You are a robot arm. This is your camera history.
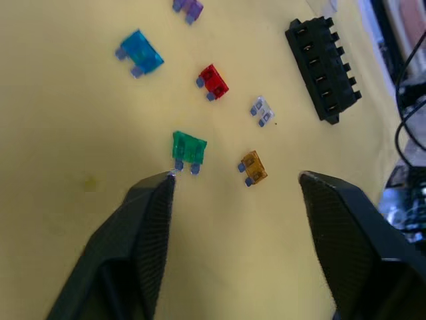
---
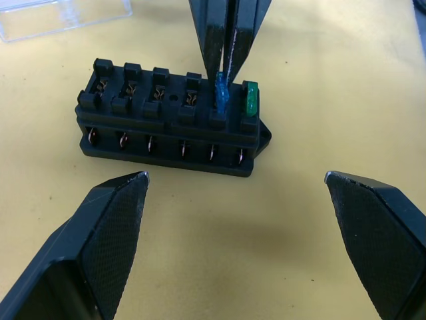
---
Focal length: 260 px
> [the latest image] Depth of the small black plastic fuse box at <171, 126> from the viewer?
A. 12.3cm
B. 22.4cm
A.
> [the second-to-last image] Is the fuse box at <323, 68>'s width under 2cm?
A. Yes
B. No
B.
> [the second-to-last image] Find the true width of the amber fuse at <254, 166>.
1.2cm.
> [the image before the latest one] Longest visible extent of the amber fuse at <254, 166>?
1.8cm.
